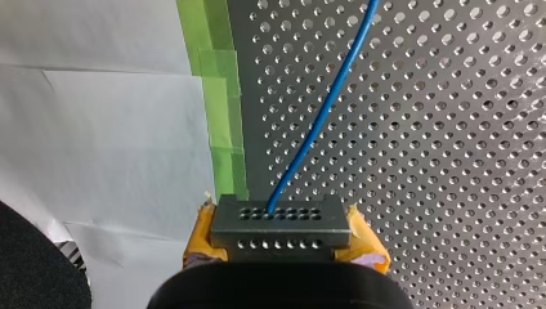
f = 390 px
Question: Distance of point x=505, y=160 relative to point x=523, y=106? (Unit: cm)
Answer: 5.5 centimetres

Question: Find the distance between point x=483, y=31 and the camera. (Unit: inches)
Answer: 12.8 inches

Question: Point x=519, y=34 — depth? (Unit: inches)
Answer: 12.6 inches

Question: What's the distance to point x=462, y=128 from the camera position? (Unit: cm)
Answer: 37.2 centimetres

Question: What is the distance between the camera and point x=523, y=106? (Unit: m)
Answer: 0.348 metres

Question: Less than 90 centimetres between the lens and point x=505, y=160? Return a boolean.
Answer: True

